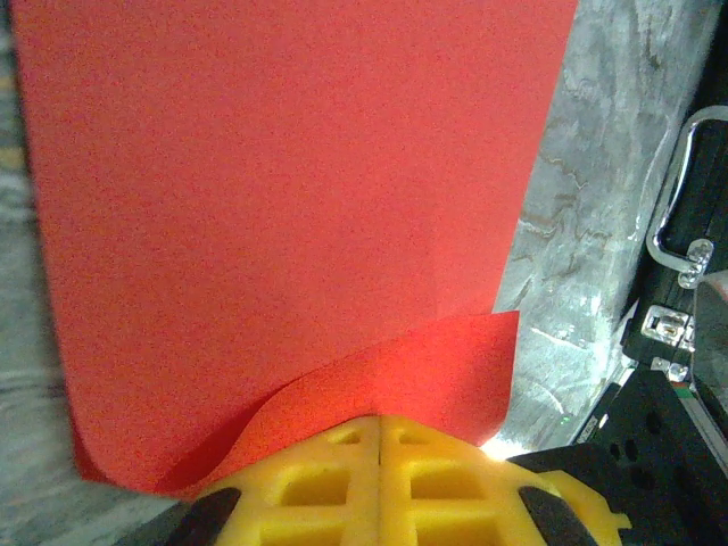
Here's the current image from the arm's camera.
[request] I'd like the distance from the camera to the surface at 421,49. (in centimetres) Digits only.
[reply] 6.8
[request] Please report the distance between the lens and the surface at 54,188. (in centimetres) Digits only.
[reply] 3.9
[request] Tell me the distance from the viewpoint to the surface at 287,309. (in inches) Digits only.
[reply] 2.5
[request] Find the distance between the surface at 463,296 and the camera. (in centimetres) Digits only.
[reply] 10.7
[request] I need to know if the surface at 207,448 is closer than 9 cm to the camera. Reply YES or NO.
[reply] YES
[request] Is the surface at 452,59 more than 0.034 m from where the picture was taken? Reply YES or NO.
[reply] YES
